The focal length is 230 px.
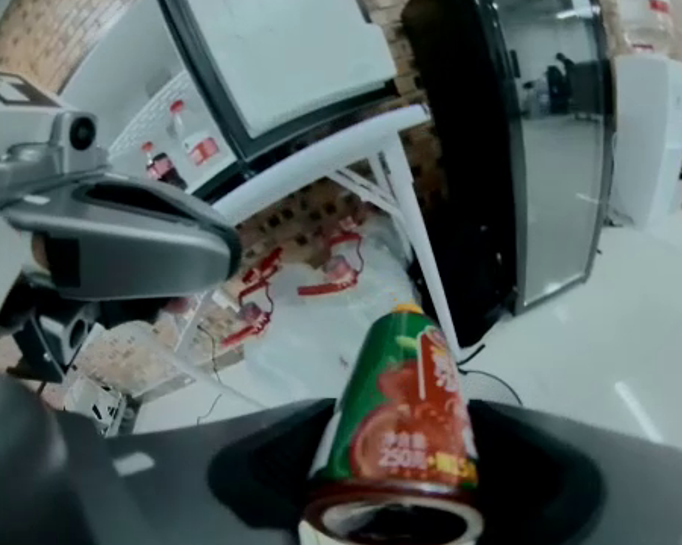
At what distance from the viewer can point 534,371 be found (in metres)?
0.501

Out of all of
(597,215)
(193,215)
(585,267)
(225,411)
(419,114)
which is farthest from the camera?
(225,411)

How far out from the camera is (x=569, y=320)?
527 mm

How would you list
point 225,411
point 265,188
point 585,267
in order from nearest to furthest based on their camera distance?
point 265,188, point 585,267, point 225,411

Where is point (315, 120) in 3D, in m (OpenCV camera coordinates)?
(-0.059, -0.290, 0.410)

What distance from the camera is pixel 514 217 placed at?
1.477ft

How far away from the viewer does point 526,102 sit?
0.311 meters

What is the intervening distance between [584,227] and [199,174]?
3.389 ft

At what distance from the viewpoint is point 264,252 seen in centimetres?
96.2

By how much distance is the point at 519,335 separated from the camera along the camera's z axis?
605 millimetres

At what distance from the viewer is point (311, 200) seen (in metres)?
0.858

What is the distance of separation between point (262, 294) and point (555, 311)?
96.7cm

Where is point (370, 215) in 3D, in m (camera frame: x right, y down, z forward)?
(0.091, -0.184, 0.729)

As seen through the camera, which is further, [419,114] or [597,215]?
[597,215]

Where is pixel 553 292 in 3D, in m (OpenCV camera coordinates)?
(0.751, 0.060, 0.590)

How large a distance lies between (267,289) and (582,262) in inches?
41.26

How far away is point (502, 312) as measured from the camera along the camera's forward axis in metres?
0.584

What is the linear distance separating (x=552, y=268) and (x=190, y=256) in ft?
2.821

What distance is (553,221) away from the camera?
45.0 centimetres

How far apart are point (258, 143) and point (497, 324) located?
864mm

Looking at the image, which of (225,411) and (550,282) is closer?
(550,282)

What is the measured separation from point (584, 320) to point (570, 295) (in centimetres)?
11.7
